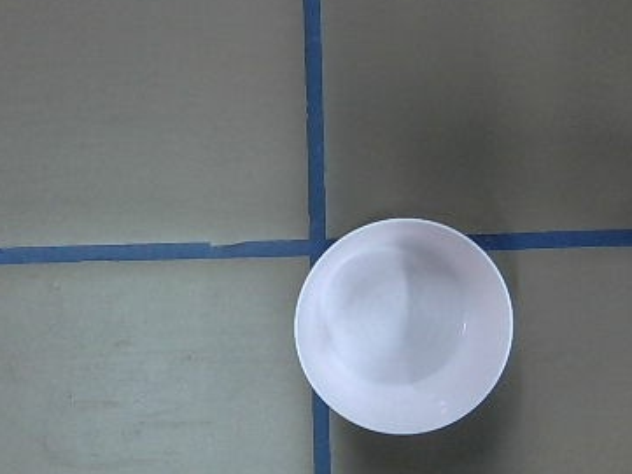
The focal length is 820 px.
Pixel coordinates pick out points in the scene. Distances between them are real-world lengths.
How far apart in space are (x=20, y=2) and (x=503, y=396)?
14.42 inches

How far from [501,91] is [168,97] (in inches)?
7.60

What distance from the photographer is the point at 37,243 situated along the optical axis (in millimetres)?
486

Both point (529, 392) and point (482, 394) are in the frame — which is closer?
point (482, 394)

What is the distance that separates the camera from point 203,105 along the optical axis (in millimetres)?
478

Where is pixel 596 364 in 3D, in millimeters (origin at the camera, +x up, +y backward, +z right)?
(-77, -494, 169)

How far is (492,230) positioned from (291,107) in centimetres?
13.9

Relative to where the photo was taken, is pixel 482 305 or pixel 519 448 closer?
pixel 482 305

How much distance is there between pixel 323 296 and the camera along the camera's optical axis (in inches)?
18.95

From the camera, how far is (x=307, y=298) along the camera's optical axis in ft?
1.521

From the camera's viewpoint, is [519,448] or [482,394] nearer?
[482,394]

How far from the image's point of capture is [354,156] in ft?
1.579

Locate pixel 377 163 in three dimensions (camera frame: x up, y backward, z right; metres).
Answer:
(0.043, -0.482, 0.036)

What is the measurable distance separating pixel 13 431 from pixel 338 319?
210 millimetres

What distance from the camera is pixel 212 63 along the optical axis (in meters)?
0.475

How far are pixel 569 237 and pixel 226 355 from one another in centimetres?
21.6

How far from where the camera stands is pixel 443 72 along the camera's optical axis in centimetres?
47.6

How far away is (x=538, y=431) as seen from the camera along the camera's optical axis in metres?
0.498

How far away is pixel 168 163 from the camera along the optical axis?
0.481 meters

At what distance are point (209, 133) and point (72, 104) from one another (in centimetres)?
8.1

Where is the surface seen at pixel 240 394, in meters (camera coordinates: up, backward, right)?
(-0.095, -0.493, -0.045)
